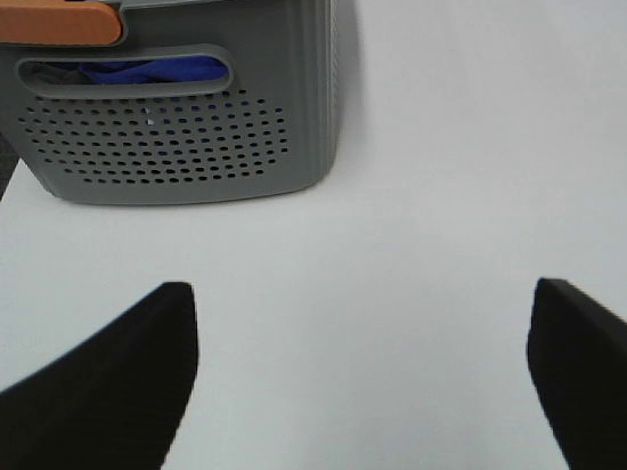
The fingertips will meet the blue cloth @ 149,71 after a gripper-frame move of 4.8 inches left, 0.4 inches up and 9.1 inches forward.
To line the gripper up with the basket @ 184,142, it needs to move 4.6 inches left.
